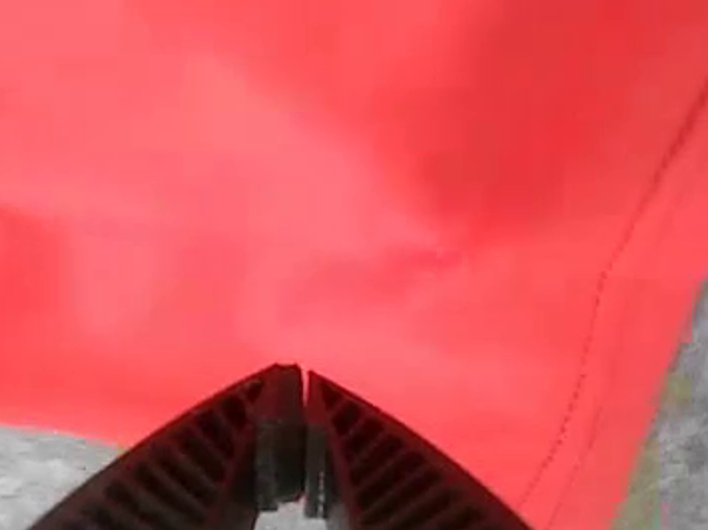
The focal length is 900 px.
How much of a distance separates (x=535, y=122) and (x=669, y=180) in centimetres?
2.5

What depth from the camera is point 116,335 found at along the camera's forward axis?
17.9cm

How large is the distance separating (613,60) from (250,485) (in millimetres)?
85

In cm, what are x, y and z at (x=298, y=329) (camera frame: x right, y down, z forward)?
(-1.1, 1.3, 17.5)

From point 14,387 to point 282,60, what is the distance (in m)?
0.09

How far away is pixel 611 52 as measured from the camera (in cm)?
14.0

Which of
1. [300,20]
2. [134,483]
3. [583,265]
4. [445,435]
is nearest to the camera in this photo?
[134,483]

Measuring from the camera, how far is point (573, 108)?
14.5 cm

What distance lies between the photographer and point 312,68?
145 mm

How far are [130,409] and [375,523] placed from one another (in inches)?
4.05

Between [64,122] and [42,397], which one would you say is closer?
[64,122]

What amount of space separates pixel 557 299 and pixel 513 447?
0.04 meters

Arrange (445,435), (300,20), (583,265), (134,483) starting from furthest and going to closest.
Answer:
(445,435) > (583,265) > (300,20) > (134,483)

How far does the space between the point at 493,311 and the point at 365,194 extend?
0.03m

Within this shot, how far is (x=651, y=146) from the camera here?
14.7cm

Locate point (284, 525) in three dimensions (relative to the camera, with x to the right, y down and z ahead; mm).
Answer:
(-16, 59, 207)

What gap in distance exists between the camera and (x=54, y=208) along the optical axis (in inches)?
6.45

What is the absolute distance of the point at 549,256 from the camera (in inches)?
6.36

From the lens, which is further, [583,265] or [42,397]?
[42,397]

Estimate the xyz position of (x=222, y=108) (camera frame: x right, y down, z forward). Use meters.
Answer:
(-0.022, -0.026, 0.150)

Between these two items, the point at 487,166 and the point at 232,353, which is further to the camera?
the point at 232,353

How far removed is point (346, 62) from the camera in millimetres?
144

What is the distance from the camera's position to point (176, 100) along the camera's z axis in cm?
15.0
